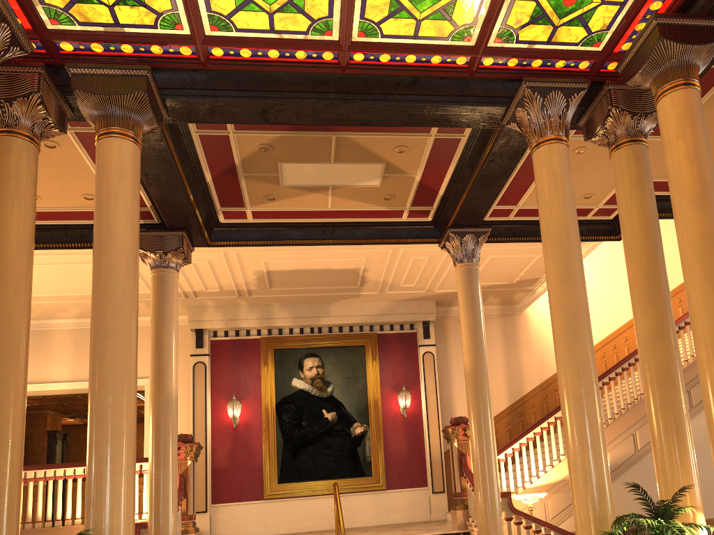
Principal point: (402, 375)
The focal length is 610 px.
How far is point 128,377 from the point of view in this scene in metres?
4.81

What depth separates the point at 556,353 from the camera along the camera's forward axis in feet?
18.1

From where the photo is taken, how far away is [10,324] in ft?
15.5

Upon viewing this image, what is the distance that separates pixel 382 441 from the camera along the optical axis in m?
13.0

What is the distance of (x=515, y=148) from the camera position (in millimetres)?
6838

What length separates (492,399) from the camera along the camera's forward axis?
45.6 ft

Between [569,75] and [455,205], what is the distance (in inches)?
100

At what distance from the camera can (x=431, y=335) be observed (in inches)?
536

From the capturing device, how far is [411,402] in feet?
43.8

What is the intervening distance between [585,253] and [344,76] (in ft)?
21.5

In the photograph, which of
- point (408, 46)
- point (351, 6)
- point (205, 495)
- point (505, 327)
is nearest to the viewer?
point (351, 6)

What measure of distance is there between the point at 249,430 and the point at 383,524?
346cm

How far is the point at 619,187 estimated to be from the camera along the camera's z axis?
19.4 ft

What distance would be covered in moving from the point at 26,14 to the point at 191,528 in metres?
6.42

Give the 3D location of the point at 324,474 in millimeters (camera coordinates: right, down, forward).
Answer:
(-1658, 2077, 12757)

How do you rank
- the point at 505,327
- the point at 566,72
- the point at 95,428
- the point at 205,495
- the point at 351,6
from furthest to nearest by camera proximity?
the point at 505,327, the point at 205,495, the point at 566,72, the point at 351,6, the point at 95,428

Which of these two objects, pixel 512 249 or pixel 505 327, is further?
pixel 505 327

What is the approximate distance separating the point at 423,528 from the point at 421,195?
561 centimetres

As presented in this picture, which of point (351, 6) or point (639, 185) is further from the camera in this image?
point (639, 185)

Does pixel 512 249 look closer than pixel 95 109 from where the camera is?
No

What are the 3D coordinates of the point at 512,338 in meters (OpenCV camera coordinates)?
(2.53, -0.88, 14.27)

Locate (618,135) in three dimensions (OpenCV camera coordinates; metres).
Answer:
(2.06, -2.35, 5.94)

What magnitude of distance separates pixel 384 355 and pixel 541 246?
4302 mm
